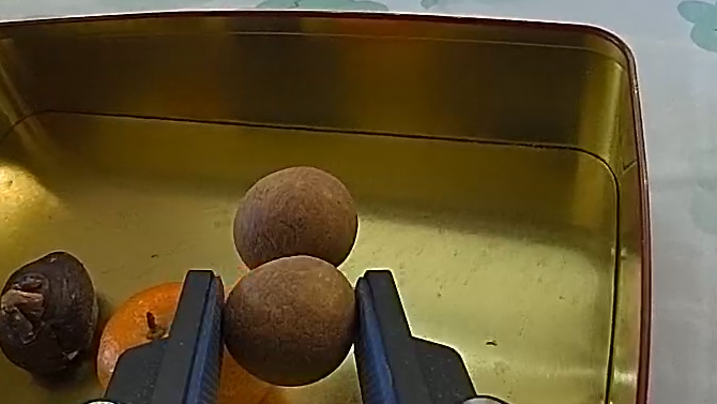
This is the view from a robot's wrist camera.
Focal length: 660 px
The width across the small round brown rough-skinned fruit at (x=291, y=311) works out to 2.3 centimetres.
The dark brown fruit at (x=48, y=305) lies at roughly 17.1 centimetres from the camera.
